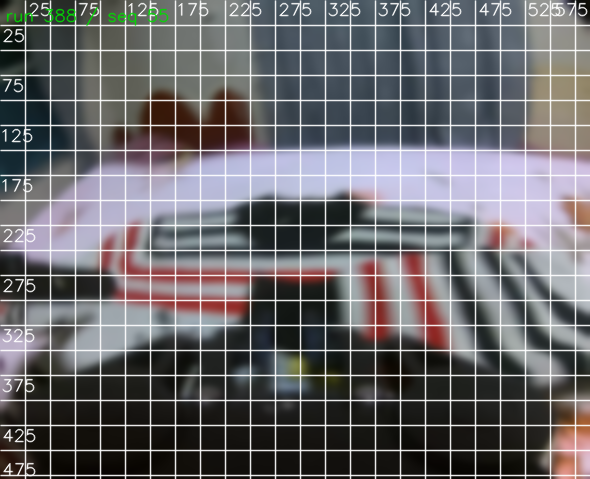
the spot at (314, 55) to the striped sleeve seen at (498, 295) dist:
149 centimeters
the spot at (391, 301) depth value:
20 centimeters
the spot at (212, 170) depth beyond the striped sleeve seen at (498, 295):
36 centimeters
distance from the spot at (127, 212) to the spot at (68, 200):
35 centimeters
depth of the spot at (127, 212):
45 centimeters
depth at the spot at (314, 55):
119 centimeters
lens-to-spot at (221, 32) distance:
127 centimeters
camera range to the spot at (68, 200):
58 centimeters
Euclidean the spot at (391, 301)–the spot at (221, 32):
184 centimeters
